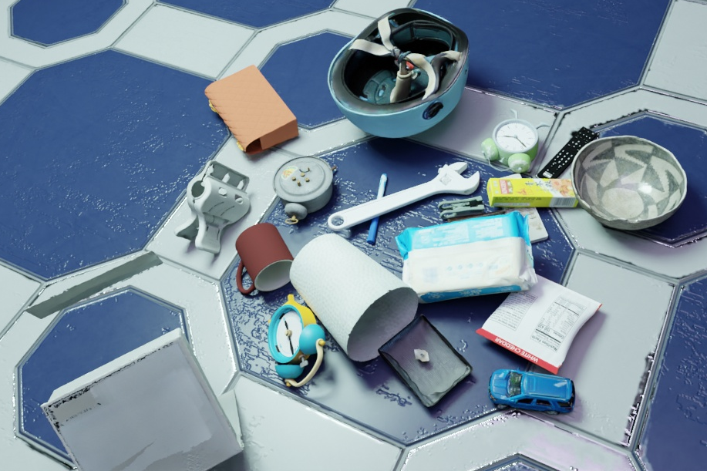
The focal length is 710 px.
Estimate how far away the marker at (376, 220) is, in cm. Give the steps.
Edges: (384, 173), (370, 244)
Real size across the view ≈ 12.3 cm
Size in the image = √((384 − 370)² + (244 − 173)²) = 72 px
Distance = focal length × real size / size in the image = 710 × 12.3 / 72 = 121.3 cm
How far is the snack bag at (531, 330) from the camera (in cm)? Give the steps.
Edges: (490, 315), (566, 355)
Real size across the view ≈ 12.6 cm
Size in the image = √((566 − 490)² + (355 − 315)²) = 86 px
Distance = focal length × real size / size in the image = 710 × 12.6 / 86 = 104.0 cm
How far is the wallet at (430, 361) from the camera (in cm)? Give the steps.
Edges: (400, 331), (450, 390)
Real size across the view ≈ 11.2 cm
Size in the image = √((450 − 400)² + (390 − 331)²) = 77 px
Distance = focal length × real size / size in the image = 710 × 11.2 / 77 = 103.3 cm
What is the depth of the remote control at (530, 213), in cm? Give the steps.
Edges: (510, 175), (541, 241)
Real size across the view ≈ 12.2 cm
Size in the image = √((541 − 510)² + (241 − 175)²) = 73 px
Distance = focal length × real size / size in the image = 710 × 12.2 / 73 = 118.7 cm
